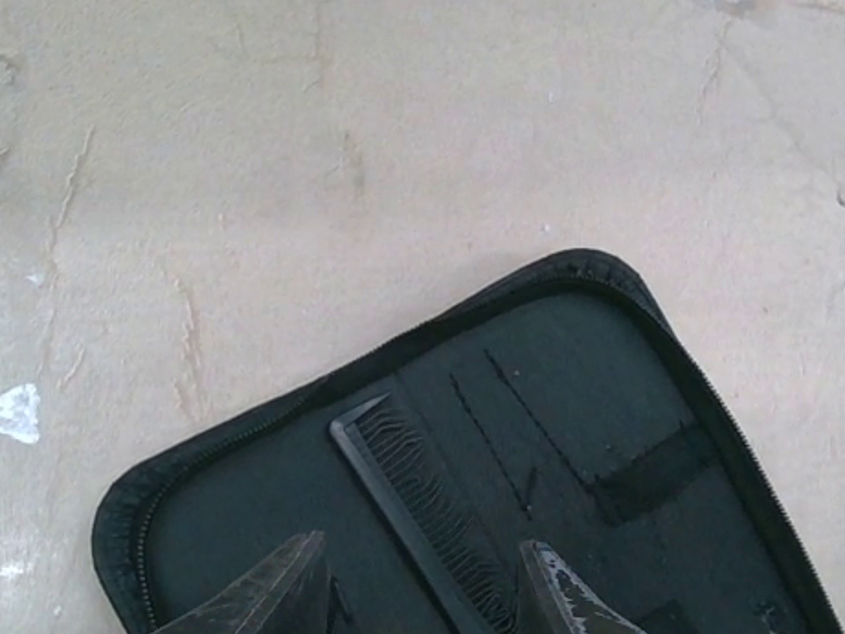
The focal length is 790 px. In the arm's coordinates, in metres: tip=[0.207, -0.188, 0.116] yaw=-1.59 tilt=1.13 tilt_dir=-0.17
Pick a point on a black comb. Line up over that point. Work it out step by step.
Black comb: pixel (383, 443)
Going straight down, the gripper lands at: (324, 590)
Offset right in the picture: about 0.015 m
Offset up in the picture: about 0.045 m
Picture right, in the arm's axes = (cos(yaw), sin(yaw)) = (cos(-1.59), sin(-1.59)) = (-0.019, -1.000)
Picture up, in the arm's axes = (-sin(yaw), cos(yaw)) = (1.000, -0.019)
Move = offset right * picture right + offset up * picture up = 0.015 * (-0.019, -1.000) + 0.045 * (1.000, -0.019) = (0.045, -0.016) m
Goal = tip + move = (0.207, -0.188) + (0.045, -0.016) = (0.252, -0.204) m
Length of the move = sqrt(0.045^2 + (-0.016)^2) = 0.048 m
Lined up to begin with (within 0.02 m)? 0.048 >= 0.02, so no
